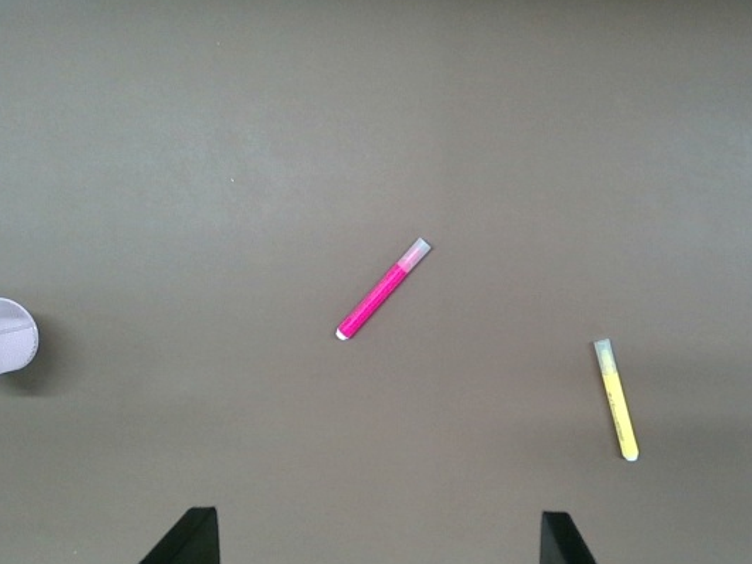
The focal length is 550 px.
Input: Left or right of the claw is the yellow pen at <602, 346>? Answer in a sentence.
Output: With the gripper as reference, the yellow pen at <602, 346> sits to the right.
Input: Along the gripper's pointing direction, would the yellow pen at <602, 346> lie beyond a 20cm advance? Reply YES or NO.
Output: YES
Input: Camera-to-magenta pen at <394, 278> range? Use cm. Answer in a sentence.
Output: Seen from the camera, the magenta pen at <394, 278> lies at a depth of 56.1cm.
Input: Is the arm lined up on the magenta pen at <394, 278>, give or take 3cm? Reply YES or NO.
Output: NO
